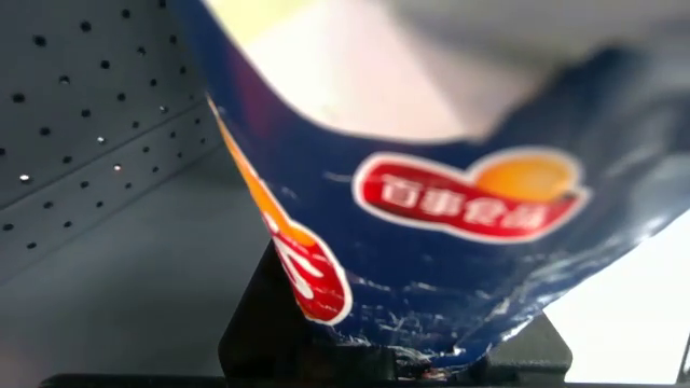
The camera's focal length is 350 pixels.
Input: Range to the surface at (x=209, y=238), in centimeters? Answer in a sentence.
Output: From the viewpoint of this photo, the surface at (x=209, y=238) is 29 centimeters away.
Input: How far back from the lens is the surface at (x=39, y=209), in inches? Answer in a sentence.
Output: Looking through the camera, the surface at (x=39, y=209) is about 9 inches away.
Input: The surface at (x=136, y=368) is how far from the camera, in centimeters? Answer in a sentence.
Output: The camera is separated from the surface at (x=136, y=368) by 22 centimeters.
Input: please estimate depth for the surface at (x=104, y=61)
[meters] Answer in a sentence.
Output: The distance from the camera to the surface at (x=104, y=61) is 0.23 meters.
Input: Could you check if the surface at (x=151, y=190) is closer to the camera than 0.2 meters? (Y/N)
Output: N.
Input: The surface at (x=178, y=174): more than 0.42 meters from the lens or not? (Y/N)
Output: N.
